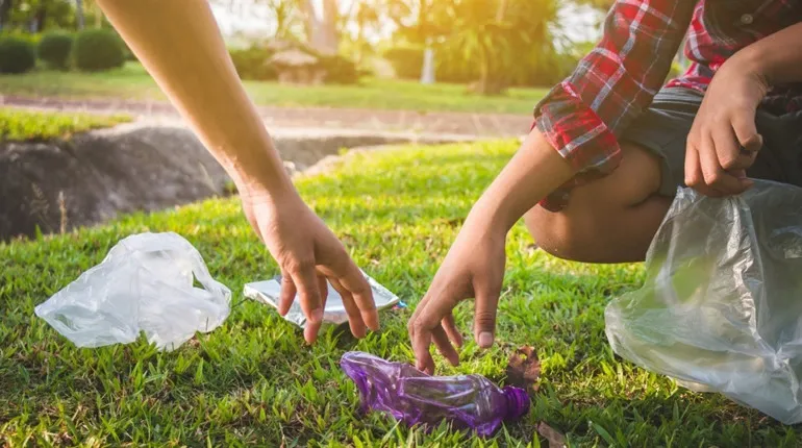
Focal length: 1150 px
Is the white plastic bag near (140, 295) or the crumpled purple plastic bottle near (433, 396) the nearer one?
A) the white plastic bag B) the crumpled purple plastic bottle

B

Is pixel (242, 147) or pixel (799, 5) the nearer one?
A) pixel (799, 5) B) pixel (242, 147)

B

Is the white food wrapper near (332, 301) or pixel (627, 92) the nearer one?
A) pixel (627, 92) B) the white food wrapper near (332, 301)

A

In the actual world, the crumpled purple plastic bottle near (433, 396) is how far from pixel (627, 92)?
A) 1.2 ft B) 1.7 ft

A

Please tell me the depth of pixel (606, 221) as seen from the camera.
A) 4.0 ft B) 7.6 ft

A

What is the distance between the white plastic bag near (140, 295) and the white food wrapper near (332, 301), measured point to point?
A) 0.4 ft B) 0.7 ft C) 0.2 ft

B

